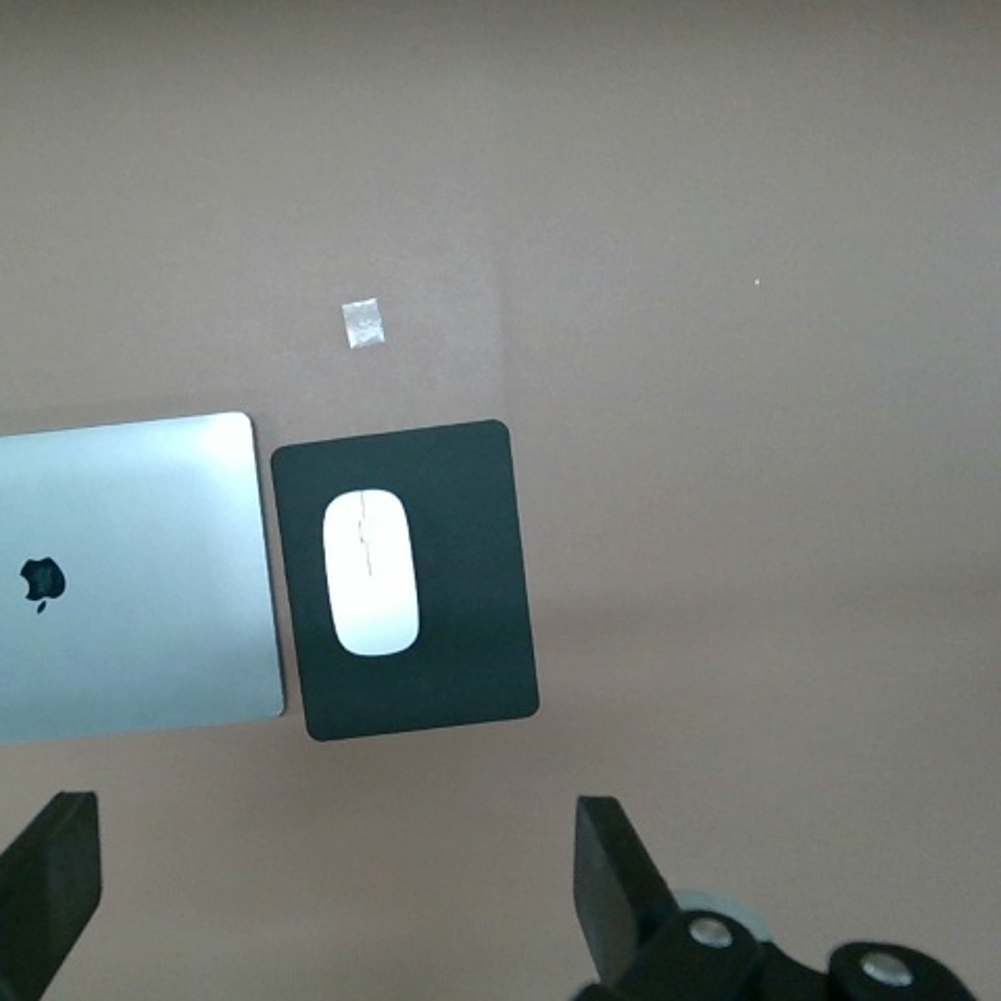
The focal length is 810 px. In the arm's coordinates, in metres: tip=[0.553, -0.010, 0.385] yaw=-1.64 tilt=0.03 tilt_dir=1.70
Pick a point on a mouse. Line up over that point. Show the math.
Mouse: pixel (368, 536)
Spot straight below the gripper: (392, 548)
Offset right in the picture ≈ -0.017 m
Offset up in the picture ≈ 0.008 m
Picture right, in the arm's axes = (cos(yaw), sin(yaw)) = (cos(-1.64), sin(-1.64)) = (-0.069, -0.998)
Picture up, in the arm's axes = (-sin(yaw), cos(yaw)) = (0.998, -0.069)
Move = offset right · picture right + offset up · picture up = -0.017 · (-0.069, -0.998) + 0.008 · (0.998, -0.069) = (0.009, 0.016) m
Goal = tip + move = (0.553, -0.010) + (0.009, 0.016) = (0.562, 0.006) m
Distance to move = √(0.009² + 0.016²) = 0.018 m
Lined up before moving (within 0.02 m)? 0.018 < 0.02, so yes
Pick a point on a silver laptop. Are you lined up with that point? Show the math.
Silver laptop: pixel (46, 584)
Spot straight below the gripper: (392, 548)
Offset right in the picture ≈ -0.234 m
Offset up in the picture ≈ -0.021 m
Picture right, in the arm's axes = (cos(yaw), sin(yaw)) = (cos(-1.64), sin(-1.64)) = (-0.069, -0.998)
Picture up, in the arm's axes = (-sin(yaw), cos(yaw)) = (0.998, -0.069)
Move = offset right · picture right + offset up · picture up = -0.234 · (-0.069, -0.998) + (-0.021) · (0.998, -0.069) = (-0.005, 0.235) m
Goal = tip + move = (0.553, -0.010) + (-0.005, 0.235) = (0.548, 0.225) m
Distance to move = √((-0.005)² + 0.235²) = 0.235 m
Lined up (within 0.02 m)? 0.235 ≥ 0.02, so no
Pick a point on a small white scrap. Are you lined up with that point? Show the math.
Small white scrap: pixel (363, 318)
Spot straight below the gripper: (392, 548)
Offset right in the picture ≈ -0.017 m
Offset up in the picture ≈ 0.154 m
Picture right, in the arm's axes = (cos(yaw), sin(yaw)) = (cos(-1.64), sin(-1.64)) = (-0.069, -0.998)
Picture up, in the arm's axes = (-sin(yaw), cos(yaw)) = (0.998, -0.069)
Move = offset right · picture right + offset up · picture up = -0.017 · (-0.069, -0.998) + 0.154 · (0.998, -0.069) = (0.155, 0.006) m
Goal = tip + move = (0.553, -0.010) + (0.155, 0.006) = (0.708, -0.004) m
Distance to move = √(0.155² + 0.006²) = 0.155 m
Lined up (within 0.02 m)? 0.155 ≥ 0.02, so no
